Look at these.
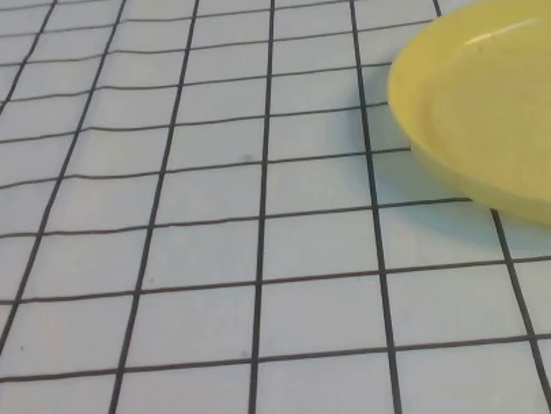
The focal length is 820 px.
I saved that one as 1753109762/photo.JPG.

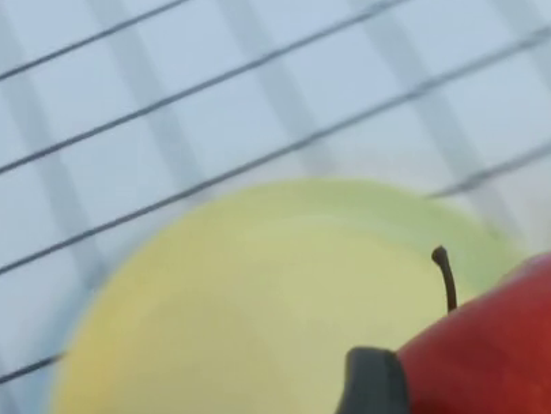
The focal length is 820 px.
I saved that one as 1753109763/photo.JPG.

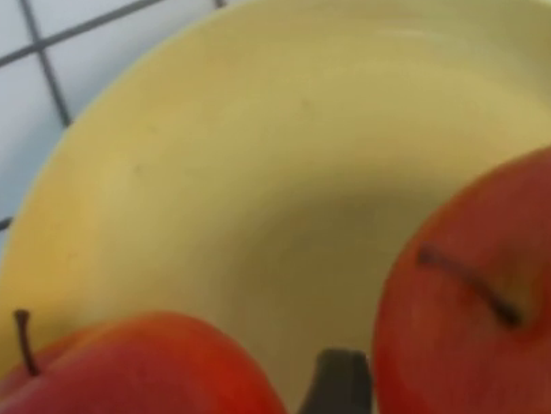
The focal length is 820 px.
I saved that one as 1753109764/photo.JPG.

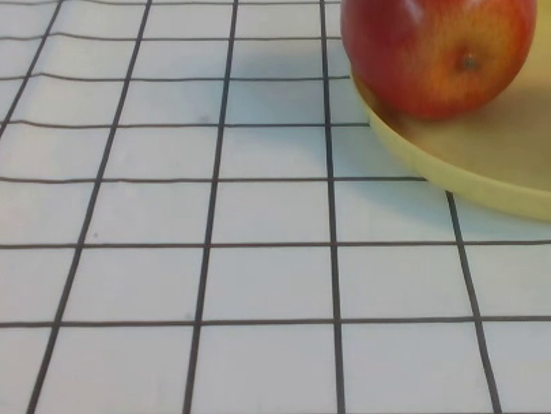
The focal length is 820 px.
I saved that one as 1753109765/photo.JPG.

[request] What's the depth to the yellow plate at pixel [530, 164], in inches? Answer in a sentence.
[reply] It's 13.5 in away.
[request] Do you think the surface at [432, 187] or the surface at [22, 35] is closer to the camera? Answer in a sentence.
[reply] I'd say the surface at [432, 187].
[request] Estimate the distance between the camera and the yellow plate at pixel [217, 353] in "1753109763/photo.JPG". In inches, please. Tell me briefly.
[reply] Depth: 11.5 in.
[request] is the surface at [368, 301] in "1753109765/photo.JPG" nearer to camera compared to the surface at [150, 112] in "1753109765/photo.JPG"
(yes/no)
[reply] yes
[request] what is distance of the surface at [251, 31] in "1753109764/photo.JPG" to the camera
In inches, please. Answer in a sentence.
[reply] That's 8.1 in.
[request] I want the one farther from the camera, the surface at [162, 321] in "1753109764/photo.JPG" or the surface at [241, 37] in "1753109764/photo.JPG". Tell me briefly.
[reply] Looks like the surface at [241, 37] in "1753109764/photo.JPG".
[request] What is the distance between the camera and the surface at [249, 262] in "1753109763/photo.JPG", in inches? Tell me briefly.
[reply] 11.8 in.
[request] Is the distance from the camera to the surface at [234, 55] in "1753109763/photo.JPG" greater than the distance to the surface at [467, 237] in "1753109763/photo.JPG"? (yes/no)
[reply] yes
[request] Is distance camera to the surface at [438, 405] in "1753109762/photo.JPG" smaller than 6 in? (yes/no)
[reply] no
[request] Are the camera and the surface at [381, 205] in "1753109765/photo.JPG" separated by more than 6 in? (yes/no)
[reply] yes
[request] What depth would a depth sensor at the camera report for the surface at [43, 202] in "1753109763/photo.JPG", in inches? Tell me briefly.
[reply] About 13.0 in from the camera.
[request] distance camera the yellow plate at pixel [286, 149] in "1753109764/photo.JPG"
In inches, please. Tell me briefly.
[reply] Looks like 8.5 in.
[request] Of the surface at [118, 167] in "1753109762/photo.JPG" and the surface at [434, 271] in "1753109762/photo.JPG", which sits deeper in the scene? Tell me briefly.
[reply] The surface at [118, 167] in "1753109762/photo.JPG", by depth.
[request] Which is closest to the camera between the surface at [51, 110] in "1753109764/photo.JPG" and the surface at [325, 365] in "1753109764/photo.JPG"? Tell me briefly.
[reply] Should be the surface at [325, 365] in "1753109764/photo.JPG".
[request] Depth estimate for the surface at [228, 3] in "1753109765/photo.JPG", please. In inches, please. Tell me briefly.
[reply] Looks like 18.7 in.
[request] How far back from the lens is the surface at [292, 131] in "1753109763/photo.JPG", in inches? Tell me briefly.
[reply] Estimated at 12.7 in.
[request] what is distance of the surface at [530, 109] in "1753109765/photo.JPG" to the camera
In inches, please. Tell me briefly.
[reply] 14.7 in.
